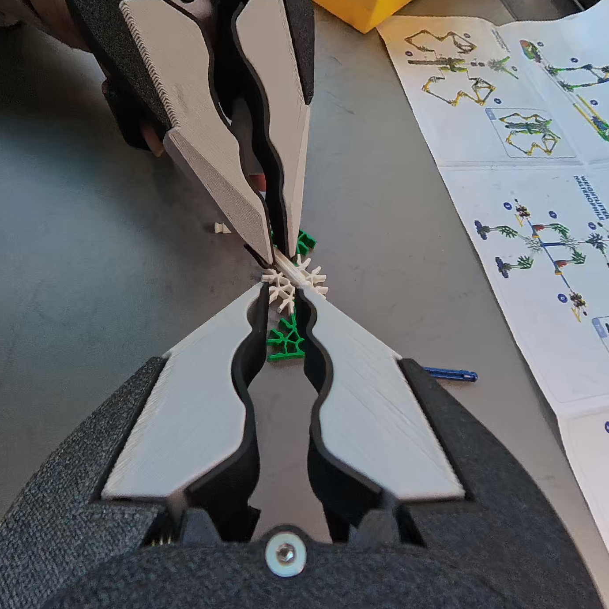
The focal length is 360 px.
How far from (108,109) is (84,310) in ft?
0.472

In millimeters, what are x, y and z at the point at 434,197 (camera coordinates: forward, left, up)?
(266, -92, 75)

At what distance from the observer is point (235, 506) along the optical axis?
0.235ft

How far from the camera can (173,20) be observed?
0.131 m

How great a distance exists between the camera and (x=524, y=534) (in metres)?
0.058

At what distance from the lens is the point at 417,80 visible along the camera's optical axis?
324mm

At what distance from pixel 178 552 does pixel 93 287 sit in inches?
6.52

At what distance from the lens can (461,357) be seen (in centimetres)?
21.1

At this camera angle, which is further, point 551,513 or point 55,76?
point 55,76

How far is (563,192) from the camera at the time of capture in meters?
0.300

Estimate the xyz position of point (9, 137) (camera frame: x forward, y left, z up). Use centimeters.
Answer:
(20.7, 17.4, 9.7)

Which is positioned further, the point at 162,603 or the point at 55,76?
the point at 55,76

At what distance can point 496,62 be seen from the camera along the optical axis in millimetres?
360

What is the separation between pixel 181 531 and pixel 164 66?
14.6 centimetres

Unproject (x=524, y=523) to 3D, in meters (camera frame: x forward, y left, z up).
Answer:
(0.060, -0.037, -0.037)

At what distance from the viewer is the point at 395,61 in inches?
12.95

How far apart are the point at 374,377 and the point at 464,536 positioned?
0.039 m

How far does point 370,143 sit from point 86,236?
205mm

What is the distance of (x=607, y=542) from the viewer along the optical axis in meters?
0.181

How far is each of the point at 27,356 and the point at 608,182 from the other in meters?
0.428
